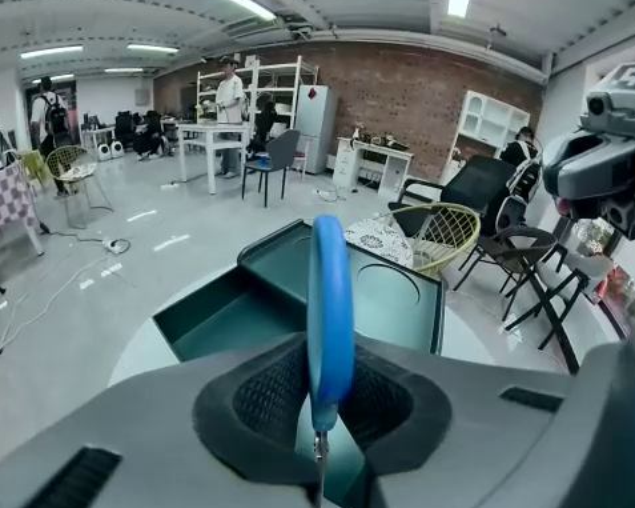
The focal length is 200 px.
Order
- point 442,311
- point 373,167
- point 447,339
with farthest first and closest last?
point 373,167 > point 447,339 > point 442,311

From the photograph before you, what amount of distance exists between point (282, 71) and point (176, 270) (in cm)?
553.7

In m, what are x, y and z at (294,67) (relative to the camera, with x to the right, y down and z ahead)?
(-0.539, -4.435, 3.616)

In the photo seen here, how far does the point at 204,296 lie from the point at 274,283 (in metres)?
0.12

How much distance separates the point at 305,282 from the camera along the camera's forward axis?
315 mm

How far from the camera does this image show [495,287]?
2.05m

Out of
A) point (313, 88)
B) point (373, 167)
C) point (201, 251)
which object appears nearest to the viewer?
point (201, 251)

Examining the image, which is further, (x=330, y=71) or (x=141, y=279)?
(x=330, y=71)

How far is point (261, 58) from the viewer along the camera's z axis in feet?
13.18

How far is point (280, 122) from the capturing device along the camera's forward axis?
4.72 meters

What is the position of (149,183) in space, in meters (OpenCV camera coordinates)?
(-3.355, -1.346, 3.142)

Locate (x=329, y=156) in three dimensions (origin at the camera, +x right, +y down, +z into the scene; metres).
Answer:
(0.344, -2.739, 5.239)

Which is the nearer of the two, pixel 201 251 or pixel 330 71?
pixel 201 251

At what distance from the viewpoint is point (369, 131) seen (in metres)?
4.42

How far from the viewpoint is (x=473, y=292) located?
1.94 metres

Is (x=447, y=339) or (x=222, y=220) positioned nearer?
(x=447, y=339)

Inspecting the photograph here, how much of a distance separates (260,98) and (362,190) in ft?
13.11

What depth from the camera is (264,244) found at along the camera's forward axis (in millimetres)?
366

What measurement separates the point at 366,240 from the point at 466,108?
4372mm

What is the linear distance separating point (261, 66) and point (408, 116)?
4.32 m

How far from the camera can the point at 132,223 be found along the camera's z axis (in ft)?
6.66

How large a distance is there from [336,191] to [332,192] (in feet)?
0.57

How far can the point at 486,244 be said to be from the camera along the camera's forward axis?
170.5cm
